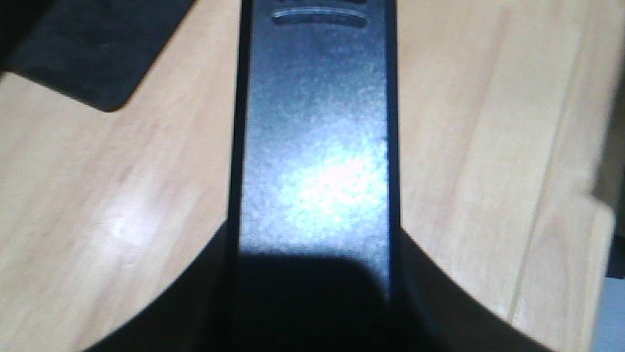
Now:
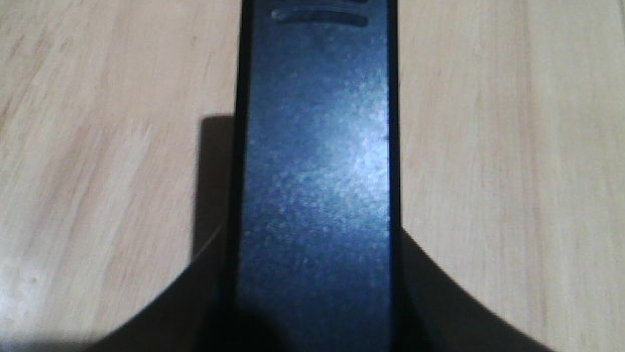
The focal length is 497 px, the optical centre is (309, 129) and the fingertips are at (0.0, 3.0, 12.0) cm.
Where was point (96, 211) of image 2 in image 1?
[163, 231]
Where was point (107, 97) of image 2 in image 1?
[184, 163]
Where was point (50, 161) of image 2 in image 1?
[147, 200]
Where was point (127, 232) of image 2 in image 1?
[178, 246]
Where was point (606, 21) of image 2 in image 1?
[536, 147]
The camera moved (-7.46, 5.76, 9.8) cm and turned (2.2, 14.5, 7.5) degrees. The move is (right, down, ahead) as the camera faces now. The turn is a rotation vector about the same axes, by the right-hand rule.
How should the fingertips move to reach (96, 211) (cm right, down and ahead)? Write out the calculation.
Same point in image 1: (163, 231)
Lens distortion: small
Corrected for the turn = (163, 231) rotated by (-2.2, -14.5, -7.5) degrees = (29, 293)
Shift in y = 293 - 211 = 82 px
Pixels from centre = 293 - 129 = 164 px
Depth = (focal length * move down - pixels from centre * move ahead) / shift = (497 * 5.76 - 164 * 9.8) / 82 = (2862.72 - 1607.2) / 82 = 1255.52 / 82 = 15.3 cm
Right of the camera = (x - centre x) * depth / focal length = (96 - 309) * 15.3 / 497 = -6.6 cm
Down from the camera = (y - centre y) * depth / focal length = (211 - 129) * 15.3 / 497 = 2.5 cm
Offset = (right, down, depth) - fingertips = (-6.6, 2.5, 15.3) - (0.0, 3.0, 12.0) = (-6.6, -0.5, 3.3) cm
Would closing now pinch that exact spot? no
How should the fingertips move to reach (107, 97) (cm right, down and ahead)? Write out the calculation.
Same point in image 1: (184, 163)
Lens distortion: small
Corrected for the turn = (184, 163) rotated by (-2.2, -14.5, -7.5) degrees = (45, 213)
Shift in y = 213 - 97 = 116 px
Pixels from centre = 213 - 129 = 84 px
Depth = (focal length * move down - pixels from centre * move ahead) / shift = (497 * 5.76 - 84 * 9.8) / 116 = (2862.72 - 823.2) / 116 = 2039.52 / 116 = 17.6 cm
Right of the camera = (x - centre x) * depth / focal length = (107 - 309) * 17.6 / 497 = -7.2 cm
Down from the camera = (y - centre y) * depth / focal length = (97 - 129) * 17.6 / 497 = -1.1 cm
Offset = (right, down, depth) - fingertips = (-7.2, -1.1, 17.6) - (0.0, 3.0, 12.0) = (-7.2, -4.1, 5.6) cm
Would closing now pinch that exact spot? no
